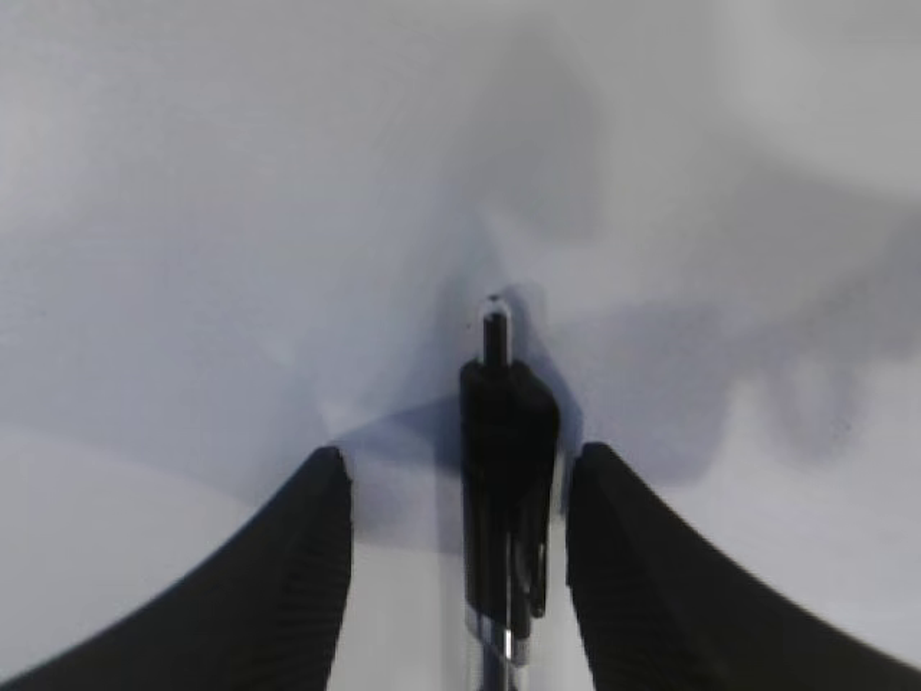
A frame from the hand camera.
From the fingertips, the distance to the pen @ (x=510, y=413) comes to 0.018 meters.
